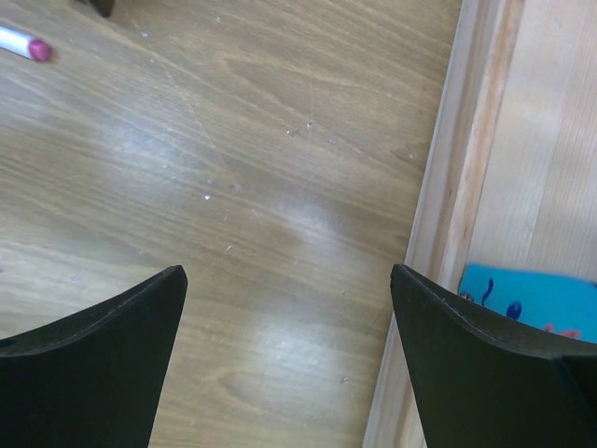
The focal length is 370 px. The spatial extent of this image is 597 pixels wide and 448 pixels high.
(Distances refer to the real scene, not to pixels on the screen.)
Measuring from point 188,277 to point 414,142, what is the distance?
7.56 inches

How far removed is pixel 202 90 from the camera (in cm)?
24.8

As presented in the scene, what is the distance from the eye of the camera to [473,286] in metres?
0.220

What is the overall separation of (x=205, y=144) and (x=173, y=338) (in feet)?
0.498

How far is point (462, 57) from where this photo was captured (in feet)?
0.842

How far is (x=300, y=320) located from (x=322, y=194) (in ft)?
0.308

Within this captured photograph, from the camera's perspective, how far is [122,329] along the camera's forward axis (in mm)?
98

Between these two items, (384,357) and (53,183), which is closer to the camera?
(53,183)

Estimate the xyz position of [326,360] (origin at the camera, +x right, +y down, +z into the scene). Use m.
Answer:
(0.019, 0.102, 0.276)

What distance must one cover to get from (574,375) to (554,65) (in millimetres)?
321

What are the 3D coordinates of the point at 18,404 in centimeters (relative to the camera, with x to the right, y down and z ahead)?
(-4.9, 3.1, 6.3)

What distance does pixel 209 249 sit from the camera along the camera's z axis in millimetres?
256

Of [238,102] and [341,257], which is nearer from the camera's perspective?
[238,102]

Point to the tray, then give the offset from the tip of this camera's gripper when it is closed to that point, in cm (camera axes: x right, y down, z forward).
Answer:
[522, 140], offset (18.0, -8.7, 13.5)

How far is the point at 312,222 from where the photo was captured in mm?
267

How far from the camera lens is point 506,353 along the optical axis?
0.063m

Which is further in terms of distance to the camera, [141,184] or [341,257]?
[341,257]

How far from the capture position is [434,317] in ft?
0.323
